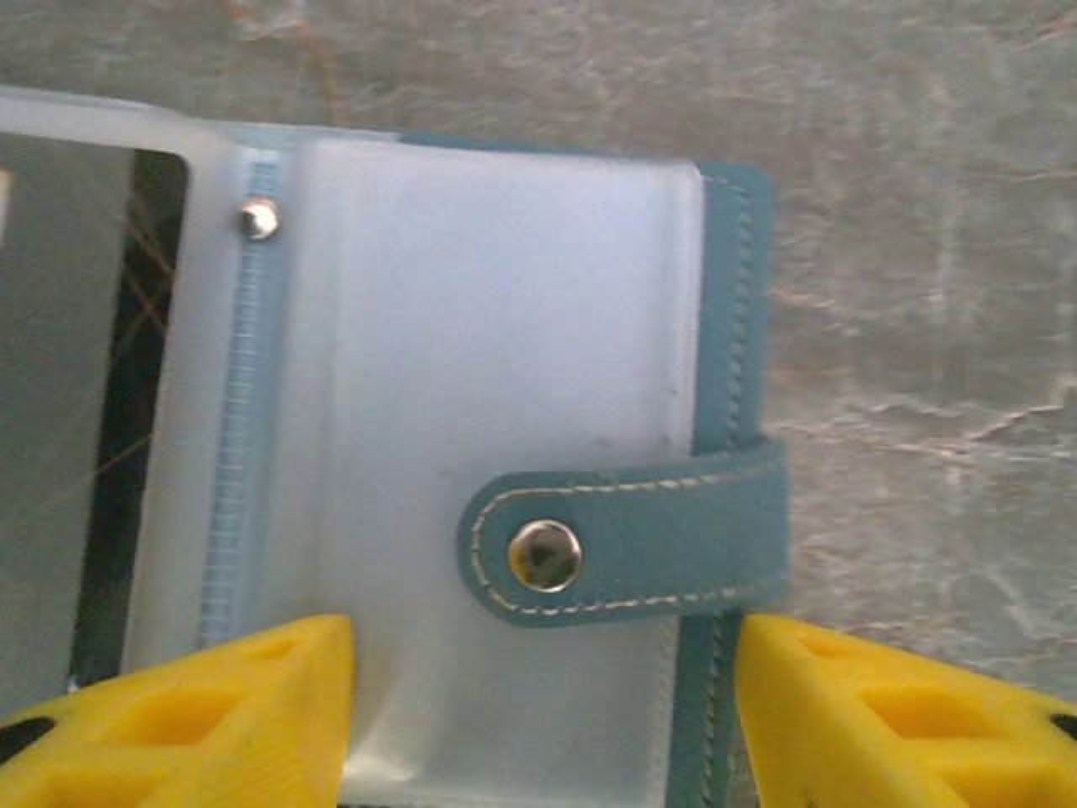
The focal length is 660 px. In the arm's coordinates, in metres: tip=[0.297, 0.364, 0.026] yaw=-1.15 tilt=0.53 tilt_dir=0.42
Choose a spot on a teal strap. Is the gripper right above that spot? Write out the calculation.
Teal strap: pixel (640, 549)
Going straight down, the gripper lands at: (547, 646)
Offset right in the picture ≈ 0.011 m
Offset up in the picture ≈ 0.016 m
Picture right, in the arm's axes = (cos(yaw), sin(yaw)) = (cos(-1.15), sin(-1.15)) = (0.408, -0.913)
Picture up, in the arm's axes = (-sin(yaw), cos(yaw)) = (0.913, 0.408)
Move = offset right × picture right + offset up × picture up = 0.011 × (0.408, -0.913) + 0.016 × (0.913, 0.408) = (0.019, -0.004) m
Target = tip + move = (0.297, 0.364) + (0.019, -0.004) = (0.316, 0.360) m
Length of the move = √(0.019² + (-0.004)²) = 0.019 m
Lined up (within 0.02 m)? 0.019 < 0.02, so yes
